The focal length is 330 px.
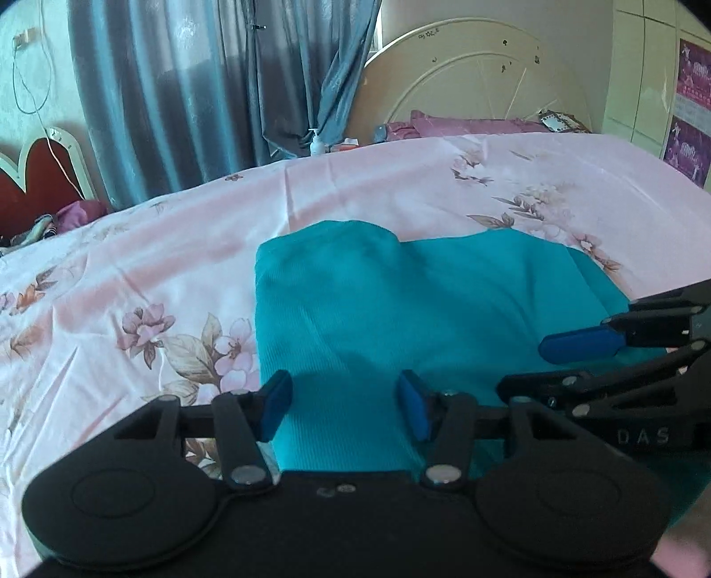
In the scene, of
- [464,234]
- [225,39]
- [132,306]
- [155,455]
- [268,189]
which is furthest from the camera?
[225,39]

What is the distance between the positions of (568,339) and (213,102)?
143.8 centimetres

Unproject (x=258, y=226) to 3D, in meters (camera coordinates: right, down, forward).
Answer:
(-0.085, -0.072, 0.306)

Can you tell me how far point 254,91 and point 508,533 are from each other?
145.8cm

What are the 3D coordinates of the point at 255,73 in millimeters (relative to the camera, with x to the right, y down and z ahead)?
(-369, -919, 1070)

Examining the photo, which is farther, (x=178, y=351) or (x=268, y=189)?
(x=268, y=189)

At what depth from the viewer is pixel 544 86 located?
141.3 cm

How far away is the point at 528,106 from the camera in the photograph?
149.5 cm

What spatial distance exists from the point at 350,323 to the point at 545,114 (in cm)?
217.2

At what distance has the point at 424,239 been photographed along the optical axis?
0.261 m

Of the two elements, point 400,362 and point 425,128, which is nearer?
point 400,362

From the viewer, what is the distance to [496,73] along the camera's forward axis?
1322mm

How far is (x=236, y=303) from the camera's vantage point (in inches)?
9.07

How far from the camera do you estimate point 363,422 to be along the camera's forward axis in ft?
0.468

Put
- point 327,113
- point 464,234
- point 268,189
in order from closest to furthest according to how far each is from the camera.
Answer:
point 464,234 < point 268,189 < point 327,113

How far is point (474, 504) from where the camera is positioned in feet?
0.167

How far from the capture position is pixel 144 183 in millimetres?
1190

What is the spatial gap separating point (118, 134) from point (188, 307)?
1346 millimetres

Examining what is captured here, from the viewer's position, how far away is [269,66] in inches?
42.55

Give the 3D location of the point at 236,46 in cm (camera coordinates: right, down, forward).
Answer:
(-44.0, -101.2, 96.8)

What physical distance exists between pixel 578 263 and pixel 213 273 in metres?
0.301

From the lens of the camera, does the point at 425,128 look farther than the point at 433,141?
Yes
